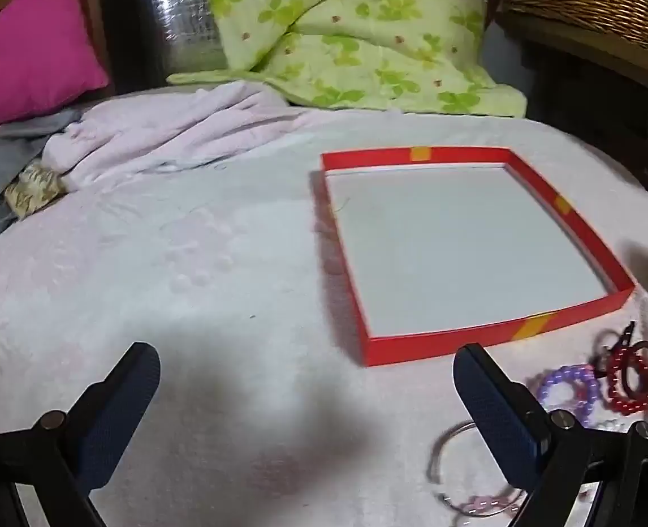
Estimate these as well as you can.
Let me know the depth of pixel (323, 68).
70.9 cm

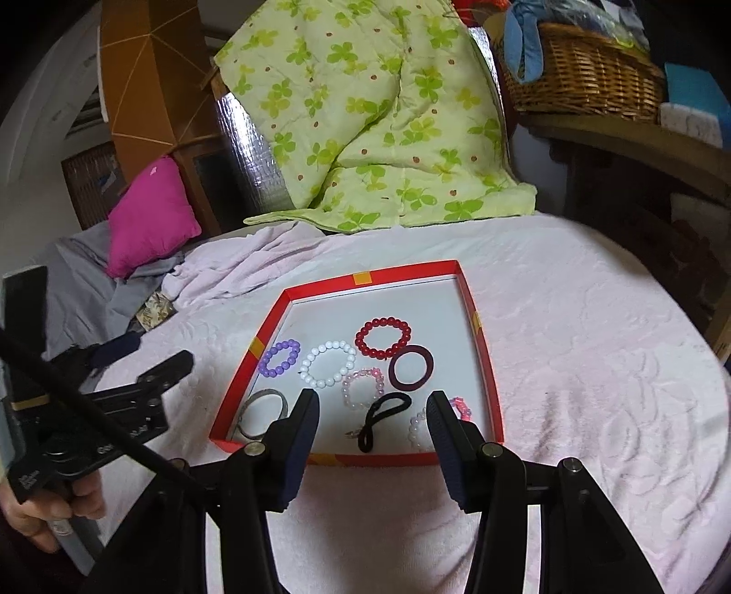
Let me know the depth of pixel (569, 193).
75.0 cm

